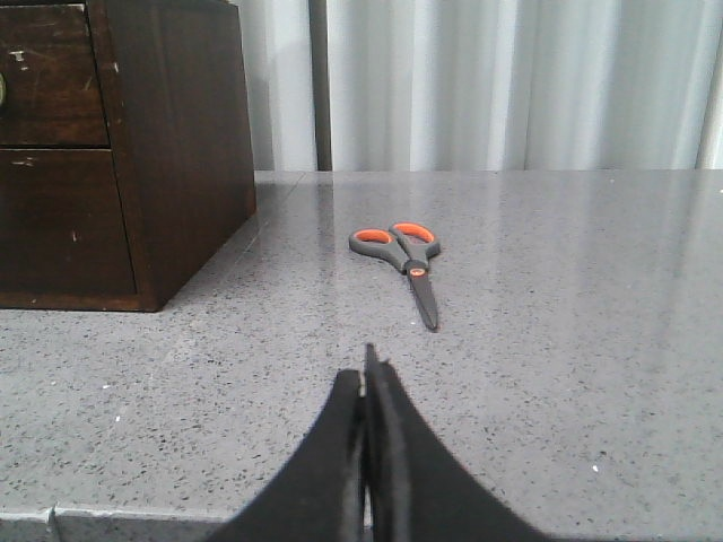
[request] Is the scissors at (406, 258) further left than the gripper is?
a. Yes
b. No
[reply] b
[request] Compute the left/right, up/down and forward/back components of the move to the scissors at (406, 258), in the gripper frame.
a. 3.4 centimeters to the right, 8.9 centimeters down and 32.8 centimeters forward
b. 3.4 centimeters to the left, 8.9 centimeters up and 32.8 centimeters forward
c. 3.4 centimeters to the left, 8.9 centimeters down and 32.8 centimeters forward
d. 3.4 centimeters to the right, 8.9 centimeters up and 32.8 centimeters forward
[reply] a
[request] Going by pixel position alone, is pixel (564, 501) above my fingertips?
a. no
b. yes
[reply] a
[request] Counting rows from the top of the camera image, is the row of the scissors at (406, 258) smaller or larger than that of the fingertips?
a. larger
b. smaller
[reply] b
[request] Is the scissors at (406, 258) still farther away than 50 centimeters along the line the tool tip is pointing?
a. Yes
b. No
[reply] b
